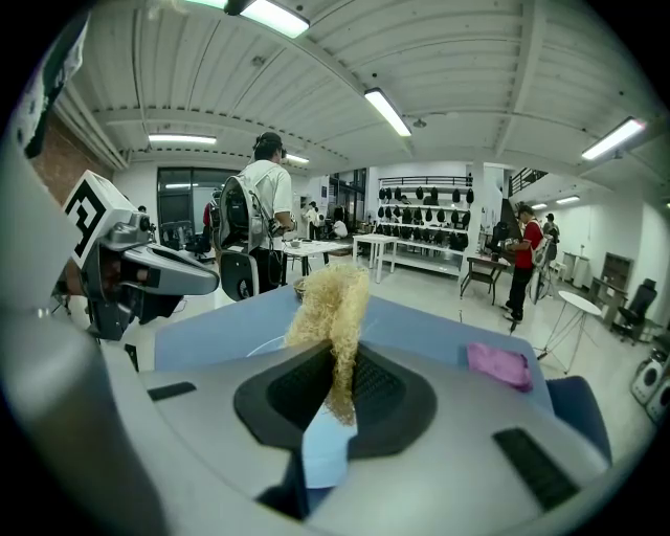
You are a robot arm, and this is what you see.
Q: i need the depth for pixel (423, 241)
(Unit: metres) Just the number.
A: 3.06
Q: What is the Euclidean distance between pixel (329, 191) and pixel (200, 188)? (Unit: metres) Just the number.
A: 3.91
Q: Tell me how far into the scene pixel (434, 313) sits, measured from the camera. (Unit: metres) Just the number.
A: 1.73
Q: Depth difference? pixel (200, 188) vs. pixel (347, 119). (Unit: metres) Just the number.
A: 1.10
